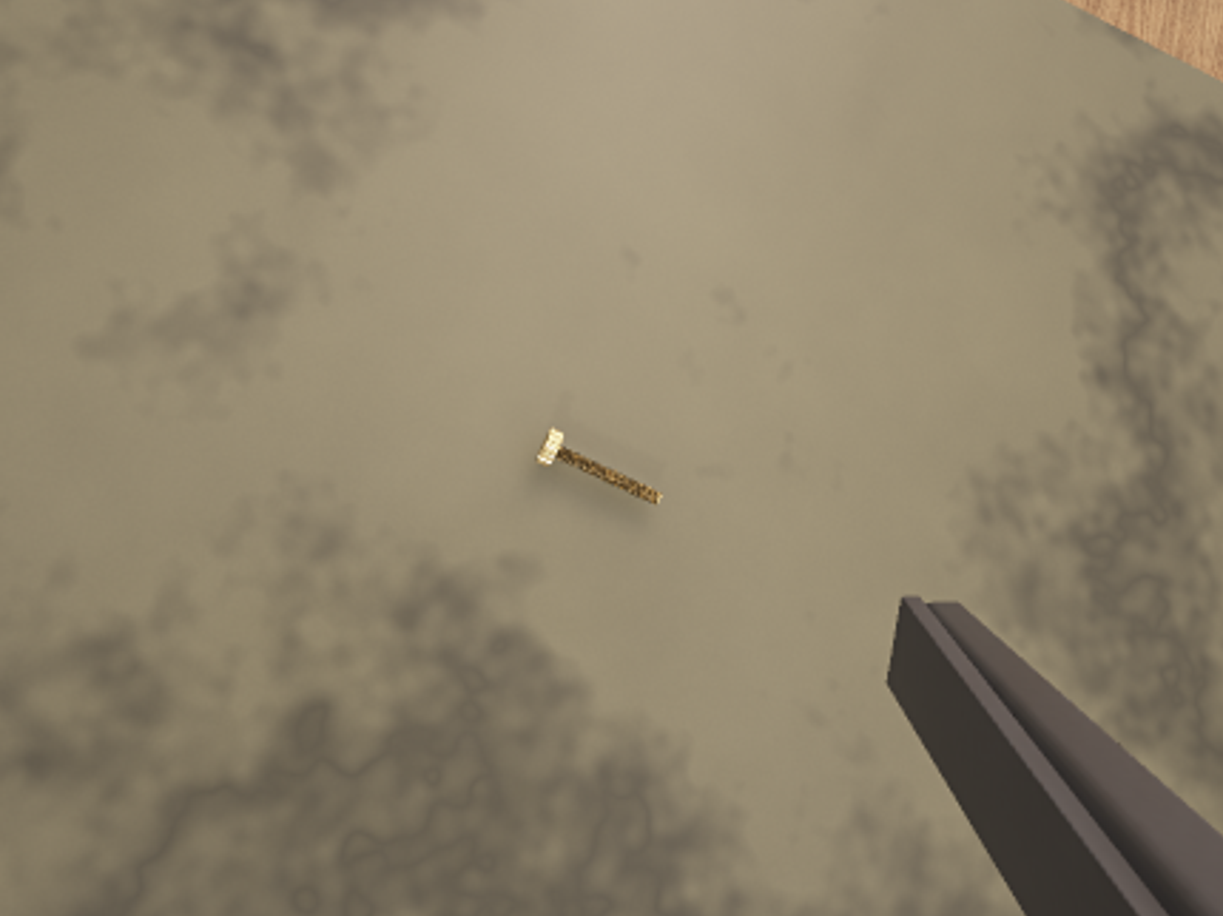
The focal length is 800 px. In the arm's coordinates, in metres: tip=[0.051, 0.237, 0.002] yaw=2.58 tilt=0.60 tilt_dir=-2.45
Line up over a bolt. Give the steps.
Bolt: at (593, 467)
Where the gripper would land, going straight down: (417, 631)
Error right in the image ≈ 0.034 m
Error up in the image ≈ 0.031 m
Image right, in the arm's axes = (cos(yaw), sin(yaw)) = (cos(2.58), sin(2.58)) = (-0.846, 0.533)
Image up, in the arm's axes = (-sin(yaw), cos(yaw)) = (-0.533, -0.846)
Move = error right * image right + error up * image up = 0.034 * (-0.846, 0.533) + 0.031 * (-0.533, -0.846) = (-0.045, -0.008) m
Target = tip + move = (0.051, 0.237) + (-0.045, -0.008) = (0.006, 0.229) m
Distance to move = sqrt((-0.045)^2 + (-0.008)^2) = 0.046 m
Lined up before moving (within 0.02 m)? 0.046 >= 0.02, so no
